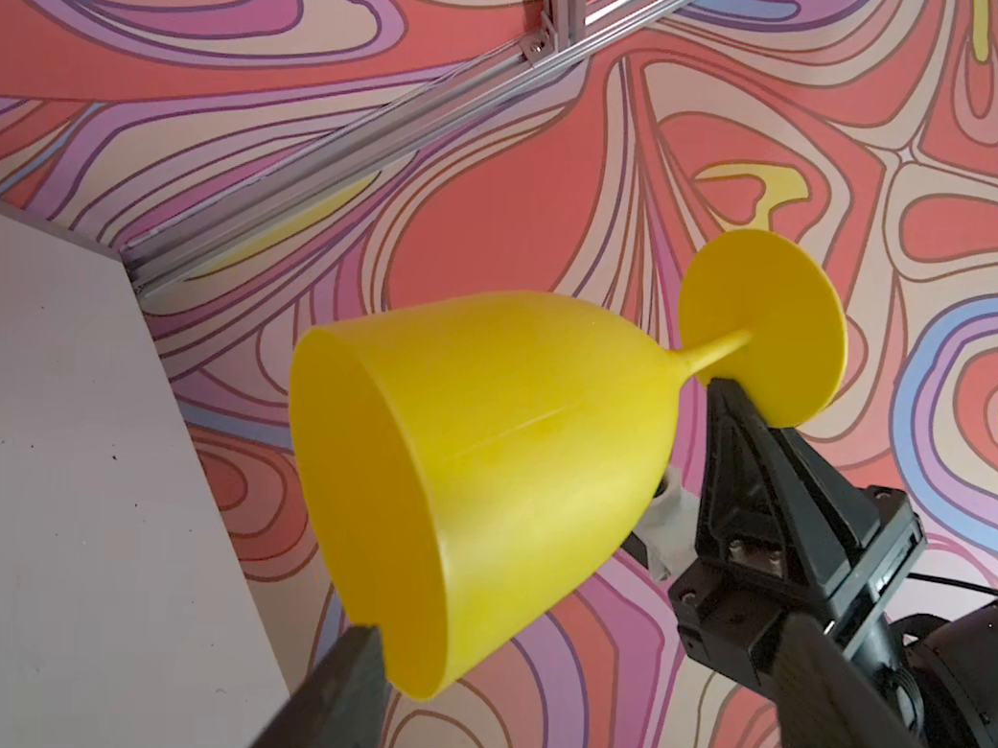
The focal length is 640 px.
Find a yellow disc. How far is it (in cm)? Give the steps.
Location: (759, 289)
Endpoints: (687, 273), (843, 373)
Size in the image = sqrt((843 - 687)^2 + (373 - 273)^2) = 185 px
Physical size: about 7.0 cm
Depth = focal length * physical size / size in the image = 640 * 7.0 / 185 = 24.2 cm
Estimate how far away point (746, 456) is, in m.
0.263
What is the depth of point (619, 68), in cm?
66.0
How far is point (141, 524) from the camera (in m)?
0.416
